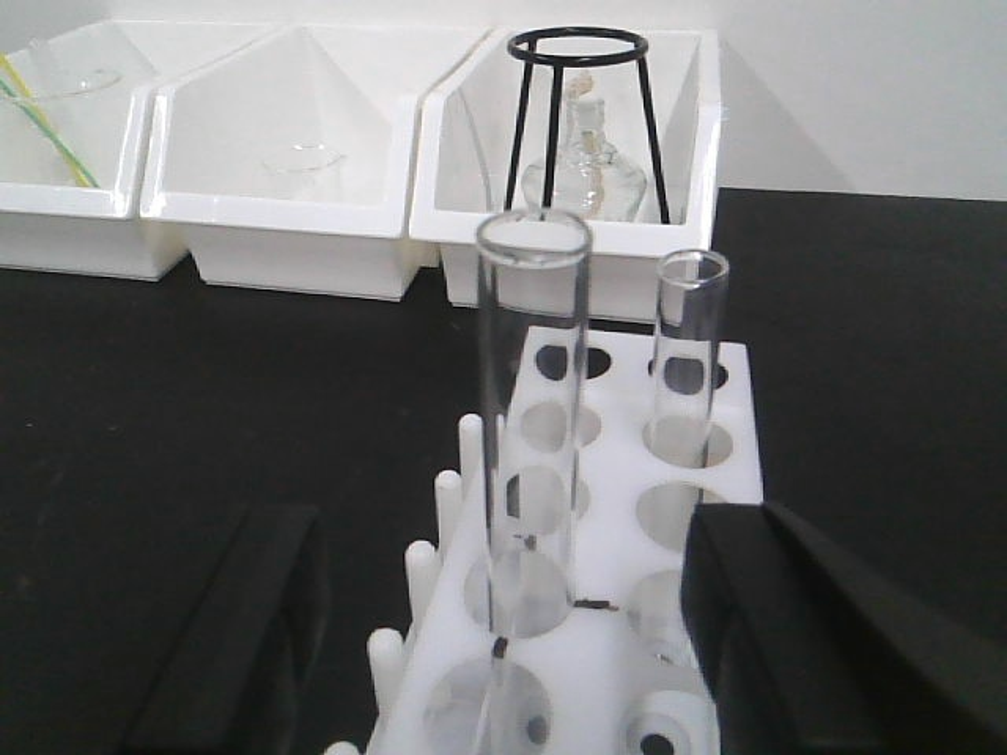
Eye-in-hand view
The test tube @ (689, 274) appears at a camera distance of 17.8 cm.
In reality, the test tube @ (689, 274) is 1.4 cm wide.
